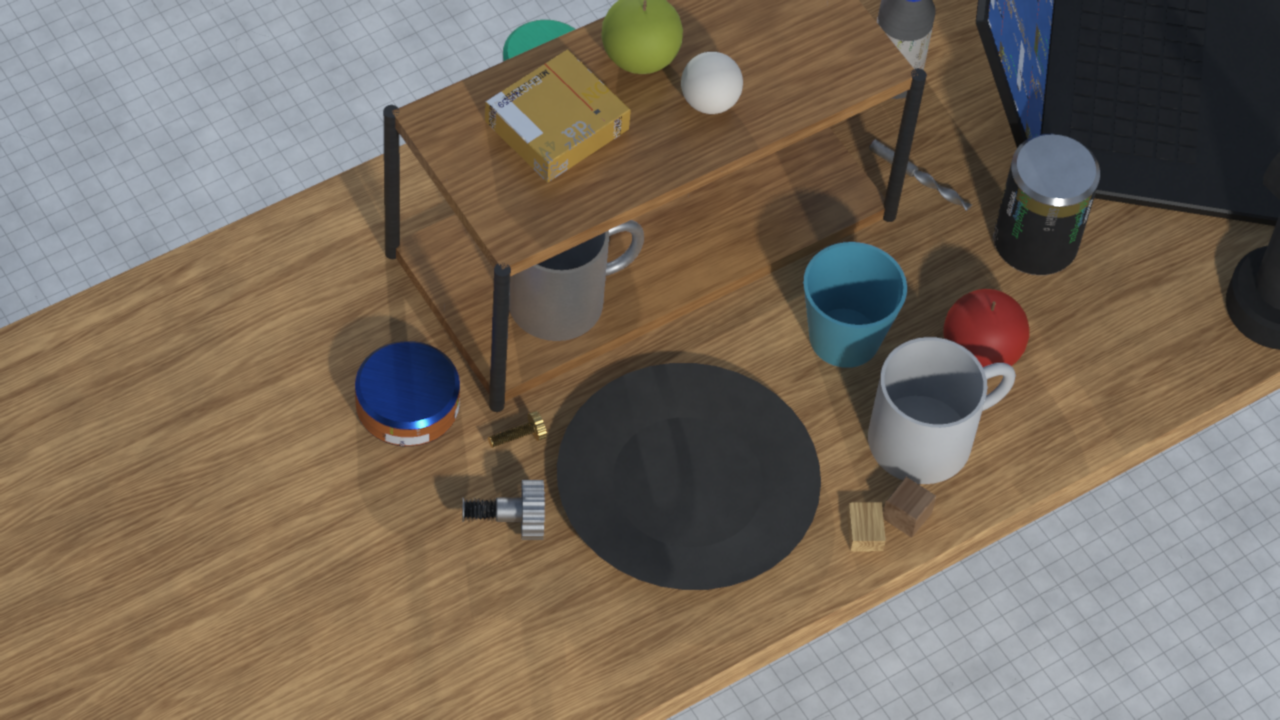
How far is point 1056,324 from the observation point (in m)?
2.758

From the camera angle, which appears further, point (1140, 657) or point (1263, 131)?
point (1140, 657)

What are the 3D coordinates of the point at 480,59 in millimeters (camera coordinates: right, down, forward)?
(-185, -349, 3799)

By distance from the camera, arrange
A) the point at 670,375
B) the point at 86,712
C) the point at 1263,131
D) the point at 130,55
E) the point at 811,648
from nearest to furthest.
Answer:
the point at 86,712 < the point at 670,375 < the point at 1263,131 < the point at 811,648 < the point at 130,55

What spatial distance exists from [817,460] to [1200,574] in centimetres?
95.5

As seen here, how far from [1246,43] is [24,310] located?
1397mm

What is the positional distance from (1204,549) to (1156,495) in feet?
0.262

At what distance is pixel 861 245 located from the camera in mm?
2693

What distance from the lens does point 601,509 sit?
2.622 m

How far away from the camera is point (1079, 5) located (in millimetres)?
2933

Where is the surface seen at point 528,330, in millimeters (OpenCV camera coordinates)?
(-92, -24, 2700)

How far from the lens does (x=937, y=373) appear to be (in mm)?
2675

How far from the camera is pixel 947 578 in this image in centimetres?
346.0

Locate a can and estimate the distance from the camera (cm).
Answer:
(1046,204), 269.5 cm

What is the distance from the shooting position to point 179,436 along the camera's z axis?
2.648m

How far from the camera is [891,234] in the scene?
2799mm

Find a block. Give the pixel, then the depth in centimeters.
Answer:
[866,526], 262.1 centimeters

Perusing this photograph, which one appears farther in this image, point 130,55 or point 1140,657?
point 130,55

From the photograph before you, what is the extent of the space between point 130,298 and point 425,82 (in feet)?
3.630
